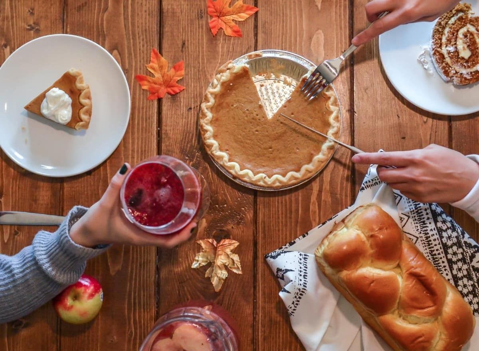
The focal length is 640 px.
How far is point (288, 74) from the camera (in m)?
1.024
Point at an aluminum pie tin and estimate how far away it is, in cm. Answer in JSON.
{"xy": [276, 93], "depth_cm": 102.5}
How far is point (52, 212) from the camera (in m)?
1.023
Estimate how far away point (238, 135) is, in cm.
101.7
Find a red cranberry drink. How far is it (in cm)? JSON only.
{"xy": [164, 195], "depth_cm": 85.3}
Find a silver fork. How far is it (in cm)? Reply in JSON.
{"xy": [327, 71], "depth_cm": 99.6}
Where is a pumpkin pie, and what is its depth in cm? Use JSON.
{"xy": [265, 134], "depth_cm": 101.2}
